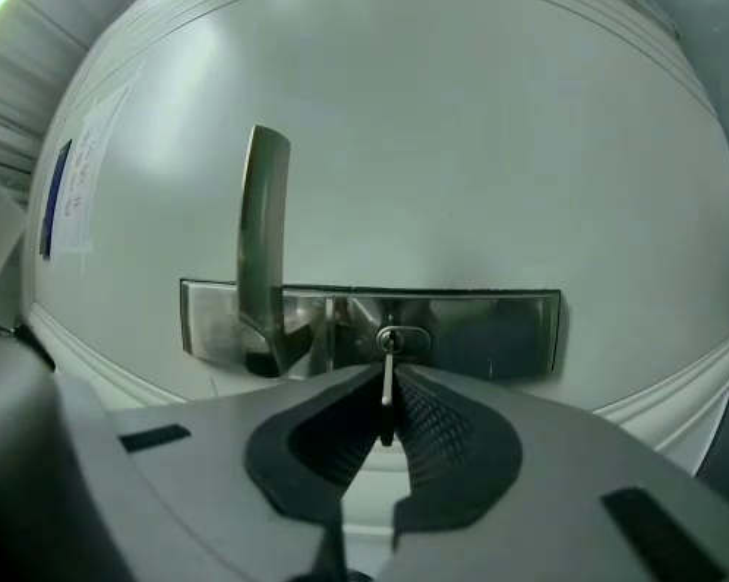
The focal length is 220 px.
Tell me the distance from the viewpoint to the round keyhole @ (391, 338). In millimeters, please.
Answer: 150
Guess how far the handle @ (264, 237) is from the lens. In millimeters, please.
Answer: 105
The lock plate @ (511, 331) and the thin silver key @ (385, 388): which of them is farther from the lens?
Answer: lock plate
